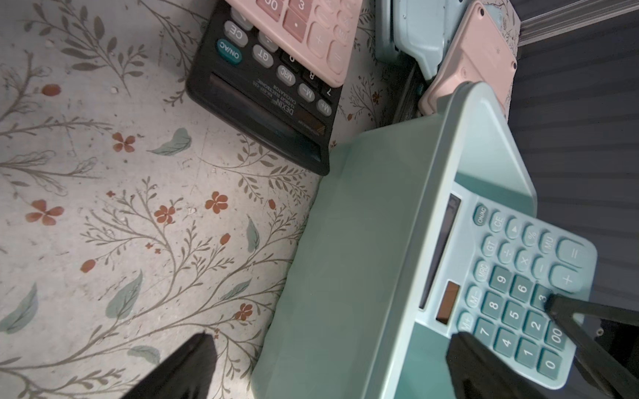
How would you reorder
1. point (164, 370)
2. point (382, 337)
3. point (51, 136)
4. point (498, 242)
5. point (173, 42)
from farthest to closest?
point (498, 242) > point (173, 42) > point (51, 136) > point (382, 337) > point (164, 370)

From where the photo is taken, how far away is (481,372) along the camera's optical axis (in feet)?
0.238

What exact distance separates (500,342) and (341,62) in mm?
257

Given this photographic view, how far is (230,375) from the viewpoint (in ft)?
0.724

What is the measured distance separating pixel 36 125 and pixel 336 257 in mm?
191

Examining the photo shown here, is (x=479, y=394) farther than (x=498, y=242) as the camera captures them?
No

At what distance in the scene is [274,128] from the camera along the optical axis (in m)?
0.188

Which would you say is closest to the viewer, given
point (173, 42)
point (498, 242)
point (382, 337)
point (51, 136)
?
point (382, 337)

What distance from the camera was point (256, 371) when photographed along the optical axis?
0.733ft

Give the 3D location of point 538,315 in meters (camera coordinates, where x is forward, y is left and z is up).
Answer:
(0.191, -0.176, -0.088)

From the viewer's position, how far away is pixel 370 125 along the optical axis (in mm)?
301

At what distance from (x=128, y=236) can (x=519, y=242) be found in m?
0.298

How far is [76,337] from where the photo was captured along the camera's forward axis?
15.9cm

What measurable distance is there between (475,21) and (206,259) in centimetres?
38.3

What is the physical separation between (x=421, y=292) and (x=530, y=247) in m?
0.144

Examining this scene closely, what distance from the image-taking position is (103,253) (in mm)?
163

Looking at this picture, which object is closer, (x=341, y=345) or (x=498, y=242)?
(x=341, y=345)

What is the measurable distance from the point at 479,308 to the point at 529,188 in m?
0.128

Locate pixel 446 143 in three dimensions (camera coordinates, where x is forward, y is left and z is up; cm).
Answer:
(13.7, -7.1, 2.9)

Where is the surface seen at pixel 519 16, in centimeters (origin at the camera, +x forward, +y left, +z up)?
(59.9, -49.1, 41.9)

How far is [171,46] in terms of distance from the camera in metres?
0.176

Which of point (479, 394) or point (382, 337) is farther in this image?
point (382, 337)

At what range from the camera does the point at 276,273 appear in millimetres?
240
